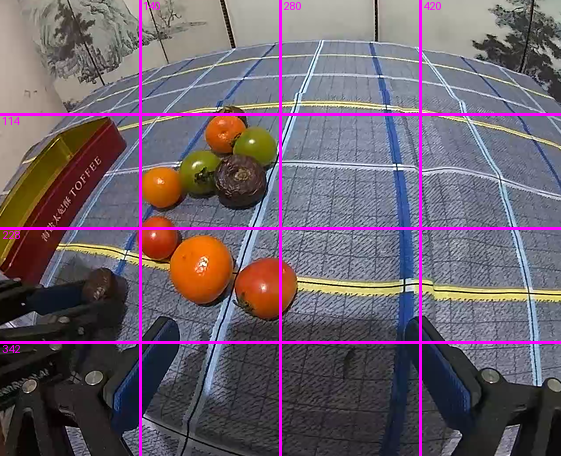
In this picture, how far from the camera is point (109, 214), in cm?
approximately 23.2cm
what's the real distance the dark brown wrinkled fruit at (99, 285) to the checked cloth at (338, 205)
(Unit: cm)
approximately 18.0cm
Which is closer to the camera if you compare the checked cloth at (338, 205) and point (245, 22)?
the checked cloth at (338, 205)
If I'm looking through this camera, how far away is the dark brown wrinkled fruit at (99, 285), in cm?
approximately 15.4cm
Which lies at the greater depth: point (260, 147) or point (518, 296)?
point (260, 147)
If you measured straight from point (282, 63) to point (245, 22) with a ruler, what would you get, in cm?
approximately 54.6cm
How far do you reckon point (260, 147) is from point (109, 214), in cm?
approximately 16.4cm
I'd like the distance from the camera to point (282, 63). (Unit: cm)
approximately 40.3cm
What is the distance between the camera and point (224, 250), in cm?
approximately 15.1cm
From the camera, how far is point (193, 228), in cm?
approximately 20.0cm
